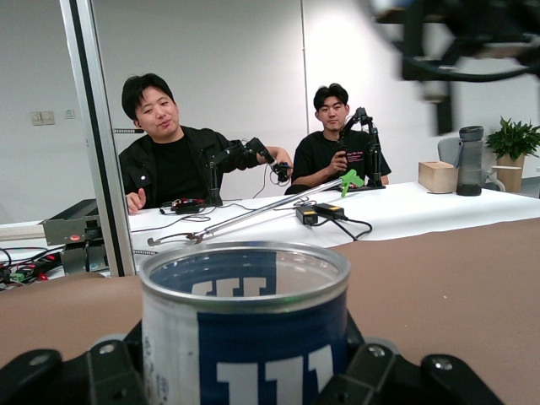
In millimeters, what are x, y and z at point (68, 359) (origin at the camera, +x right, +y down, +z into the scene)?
(-250, 188, 397)

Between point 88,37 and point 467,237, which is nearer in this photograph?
point 88,37

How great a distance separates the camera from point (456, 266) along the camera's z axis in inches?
23.13

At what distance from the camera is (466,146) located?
1.127 metres

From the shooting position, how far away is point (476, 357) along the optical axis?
359 mm

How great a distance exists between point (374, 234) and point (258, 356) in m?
0.769

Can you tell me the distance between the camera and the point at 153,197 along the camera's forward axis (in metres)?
1.372

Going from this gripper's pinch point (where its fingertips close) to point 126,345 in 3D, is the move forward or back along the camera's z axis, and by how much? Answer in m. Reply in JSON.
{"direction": "back", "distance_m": 0.049}

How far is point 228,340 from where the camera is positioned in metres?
0.087

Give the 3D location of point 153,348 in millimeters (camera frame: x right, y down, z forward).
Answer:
(-36, 43, 98)

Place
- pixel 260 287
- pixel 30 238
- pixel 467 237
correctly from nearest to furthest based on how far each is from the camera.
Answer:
pixel 260 287, pixel 467 237, pixel 30 238

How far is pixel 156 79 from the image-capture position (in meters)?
1.329

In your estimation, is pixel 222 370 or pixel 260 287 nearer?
pixel 222 370

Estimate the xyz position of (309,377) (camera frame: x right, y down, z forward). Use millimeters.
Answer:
(10, 49, 92)

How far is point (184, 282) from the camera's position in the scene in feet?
0.449

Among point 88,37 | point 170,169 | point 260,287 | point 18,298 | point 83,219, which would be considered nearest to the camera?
point 260,287

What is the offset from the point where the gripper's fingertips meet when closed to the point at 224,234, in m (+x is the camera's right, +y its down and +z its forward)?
(-0.121, 0.014, 0.725)

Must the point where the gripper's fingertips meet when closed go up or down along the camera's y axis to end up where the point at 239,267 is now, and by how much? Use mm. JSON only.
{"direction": "up", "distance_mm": 34}

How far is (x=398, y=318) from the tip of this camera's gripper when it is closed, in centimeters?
34.1

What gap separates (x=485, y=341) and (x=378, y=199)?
2.705 feet

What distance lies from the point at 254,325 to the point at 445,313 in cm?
44.7

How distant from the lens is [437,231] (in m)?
0.774

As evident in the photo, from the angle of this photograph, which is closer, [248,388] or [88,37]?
[248,388]

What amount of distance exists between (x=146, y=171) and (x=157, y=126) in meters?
0.196

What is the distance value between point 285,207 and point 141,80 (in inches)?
30.92

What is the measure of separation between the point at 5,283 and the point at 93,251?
16.8 centimetres

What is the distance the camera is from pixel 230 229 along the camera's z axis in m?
0.931
